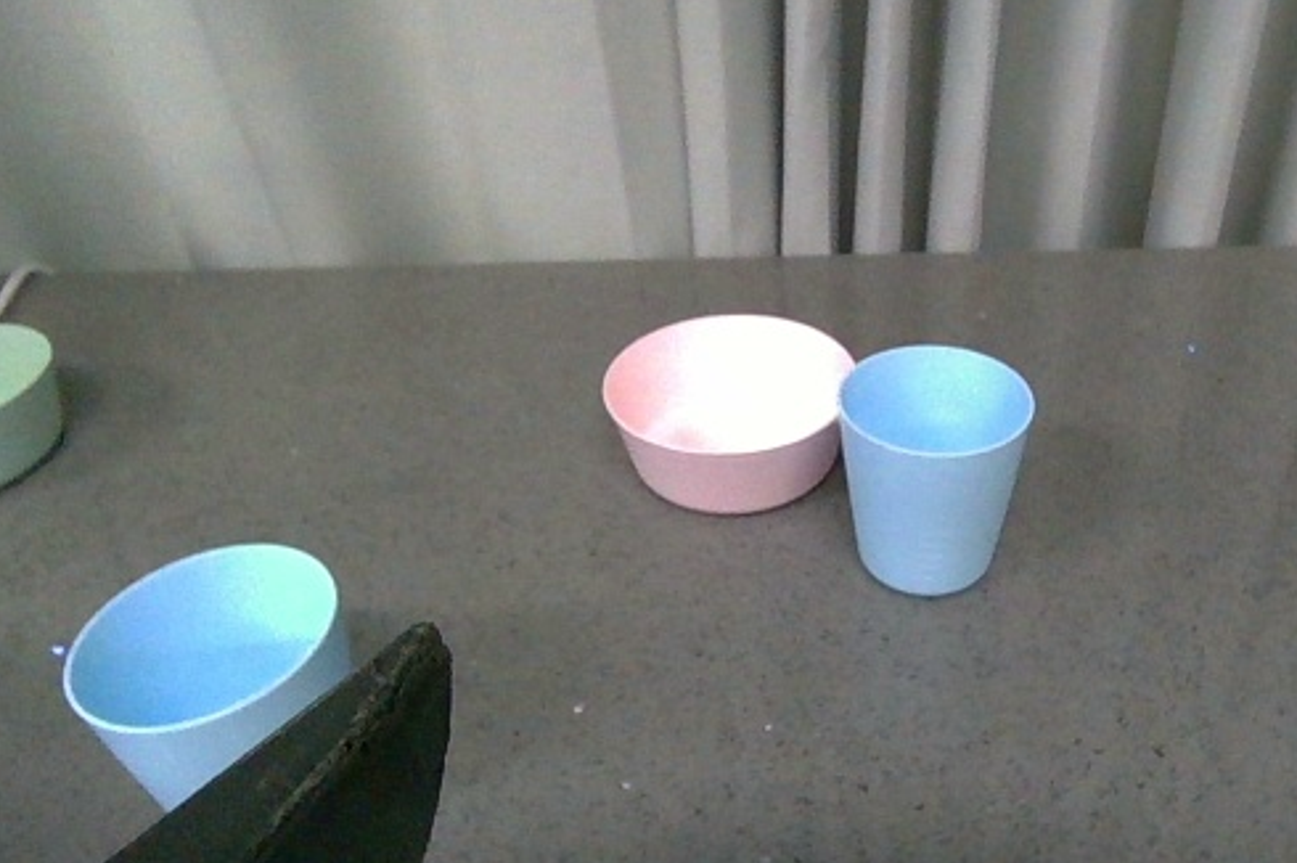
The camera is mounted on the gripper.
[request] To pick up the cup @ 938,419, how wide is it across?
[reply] Approximately 6.6 cm.
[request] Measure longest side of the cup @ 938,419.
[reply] Approximately 10.4 cm.
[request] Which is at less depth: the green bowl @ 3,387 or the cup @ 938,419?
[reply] The cup.
